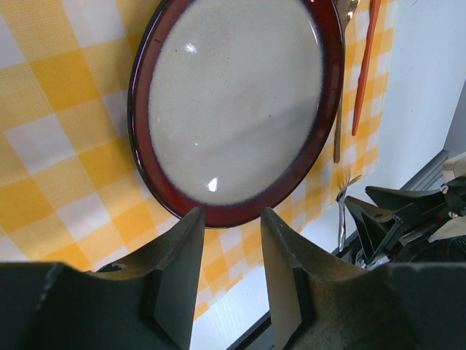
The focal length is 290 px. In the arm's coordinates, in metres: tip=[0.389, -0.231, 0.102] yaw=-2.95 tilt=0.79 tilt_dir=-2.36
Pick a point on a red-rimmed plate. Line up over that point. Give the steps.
Red-rimmed plate: at (237, 83)
Where the gripper would land: (165, 167)
Gap right in the image ≈ 0.063 m
Gap up in the image ≈ 0.050 m
Image right, in the arm's axes = (cos(yaw), sin(yaw)) = (cos(-2.95), sin(-2.95)) = (-0.982, -0.190)
Image up, in the arm's axes = (-sin(yaw), cos(yaw)) = (0.190, -0.982)
Move = gap right * image right + gap up * image up = 0.063 * (-0.982, -0.190) + 0.050 * (0.190, -0.982) = (-0.052, -0.061) m
Goal = tip + move = (0.389, -0.231) + (-0.052, -0.061) = (0.337, -0.292) m
Length of the move = sqrt((-0.052)^2 + (-0.061)^2) = 0.080 m
Lined up already (within 0.02 m)? 0.080 >= 0.02, so no
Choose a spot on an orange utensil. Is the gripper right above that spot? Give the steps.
Orange utensil: at (371, 29)
Where the gripper would land: (165, 167)
Gap right in the image ≈ 0.243 m
Gap up in the image ≈ 0.085 m
Image right, in the arm's axes = (cos(yaw), sin(yaw)) = (cos(-2.95), sin(-2.95)) = (-0.982, -0.190)
Image up, in the arm's axes = (-sin(yaw), cos(yaw)) = (0.190, -0.982)
Move = gap right * image right + gap up * image up = 0.243 * (-0.982, -0.190) + 0.085 * (0.190, -0.982) = (-0.222, -0.130) m
Goal = tip + move = (0.389, -0.231) + (-0.222, -0.130) = (0.167, -0.361) m
Length of the move = sqrt((-0.222)^2 + (-0.130)^2) = 0.257 m
Lined up (within 0.02 m)? 0.257 >= 0.02, so no
